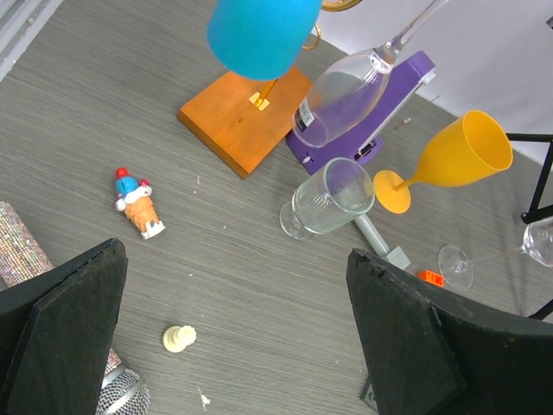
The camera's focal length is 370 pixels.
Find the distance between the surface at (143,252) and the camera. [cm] 39.4
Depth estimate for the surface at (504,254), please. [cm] 64.8
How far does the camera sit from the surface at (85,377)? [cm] 10.4
